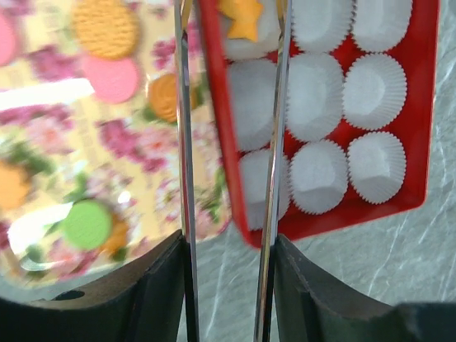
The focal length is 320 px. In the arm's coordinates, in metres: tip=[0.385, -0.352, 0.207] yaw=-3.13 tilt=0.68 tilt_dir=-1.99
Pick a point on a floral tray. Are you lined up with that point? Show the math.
Floral tray: pixel (86, 148)
Where the gripper would land if it went straight down: (180, 169)
Gap right in the picture ≈ -0.082 m
Gap up in the picture ≈ 0.023 m
Picture right, in the arm's axes = (cos(yaw), sin(yaw)) = (cos(-3.13), sin(-3.13)) = (-1.000, -0.012)
Picture up, in the arm's axes = (-sin(yaw), cos(yaw)) = (0.012, -1.000)
Move = gap right × picture right + gap up × picture up = -0.082 × (-1.000, -0.012) + 0.023 × (0.012, -1.000) = (0.082, -0.022) m
Goal = tip + move = (0.385, -0.352) + (0.082, -0.022) = (0.467, -0.374) m
Length of the move = √(0.082² + (-0.022)²) = 0.085 m
Lined up (within 0.02 m)? 0.085 ≥ 0.02, so no
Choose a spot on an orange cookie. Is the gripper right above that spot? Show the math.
Orange cookie: pixel (106, 29)
Where the gripper would land if it went straight down: (180, 169)
Gap right in the picture ≈ -0.055 m
Gap up in the picture ≈ 0.117 m
Picture right, in the arm's axes = (cos(yaw), sin(yaw)) = (cos(-3.13), sin(-3.13)) = (-1.000, -0.012)
Picture up, in the arm's axes = (-sin(yaw), cos(yaw)) = (0.012, -1.000)
Move = gap right × picture right + gap up × picture up = -0.055 × (-1.000, -0.012) + 0.117 × (0.012, -1.000) = (0.056, -0.116) m
Goal = tip + move = (0.385, -0.352) + (0.056, -0.116) = (0.441, -0.468) m
Length of the move = √(0.056² + (-0.116)²) = 0.129 m
Lined up (within 0.02 m)? 0.129 ≥ 0.02, so no
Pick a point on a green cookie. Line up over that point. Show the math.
Green cookie: pixel (86, 226)
Where the gripper would land if it went straight down: (180, 169)
Gap right in the picture ≈ -0.088 m
Gap up in the picture ≈ -0.046 m
Picture right, in the arm's axes = (cos(yaw), sin(yaw)) = (cos(-3.13), sin(-3.13)) = (-1.000, -0.012)
Picture up, in the arm's axes = (-sin(yaw), cos(yaw)) = (0.012, -1.000)
Move = gap right × picture right + gap up × picture up = -0.088 × (-1.000, -0.012) + (-0.046) × (0.012, -1.000) = (0.087, 0.047) m
Goal = tip + move = (0.385, -0.352) + (0.087, 0.047) = (0.472, -0.305) m
Length of the move = √(0.087² + 0.047²) = 0.099 m
Lined up before the move (within 0.02 m)? 0.099 ≥ 0.02, so no
